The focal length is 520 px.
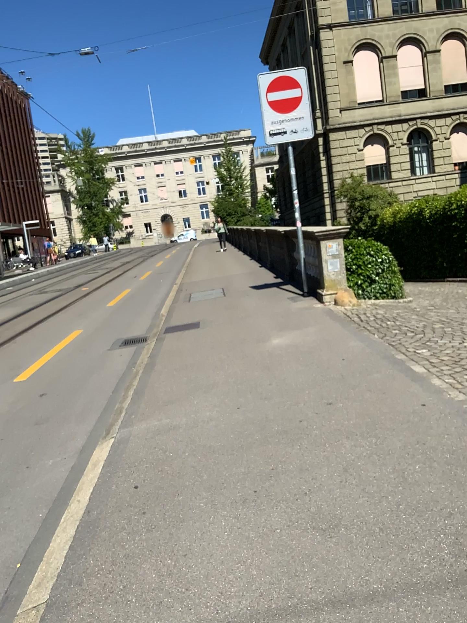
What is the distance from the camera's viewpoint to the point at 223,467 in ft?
10.0

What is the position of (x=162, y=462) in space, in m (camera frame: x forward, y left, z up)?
(3.23, 0.44, -0.95)

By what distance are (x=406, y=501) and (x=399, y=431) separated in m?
0.75

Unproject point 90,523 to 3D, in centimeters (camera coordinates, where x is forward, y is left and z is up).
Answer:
(270, 75, -110)

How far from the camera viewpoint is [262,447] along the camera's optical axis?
10.6ft

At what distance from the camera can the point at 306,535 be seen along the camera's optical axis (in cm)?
229

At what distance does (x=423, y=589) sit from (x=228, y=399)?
2.37 m

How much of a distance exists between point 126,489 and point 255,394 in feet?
4.78

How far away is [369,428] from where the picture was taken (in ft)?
10.6

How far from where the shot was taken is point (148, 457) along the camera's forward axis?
10.9 feet

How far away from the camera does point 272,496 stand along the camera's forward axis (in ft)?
8.71

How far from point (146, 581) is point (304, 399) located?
1997 millimetres

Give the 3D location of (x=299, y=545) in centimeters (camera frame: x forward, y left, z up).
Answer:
(223, -28, -101)

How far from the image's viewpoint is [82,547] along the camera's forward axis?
8.19 feet

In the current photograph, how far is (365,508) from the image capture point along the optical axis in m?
2.42

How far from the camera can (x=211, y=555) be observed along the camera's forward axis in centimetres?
227
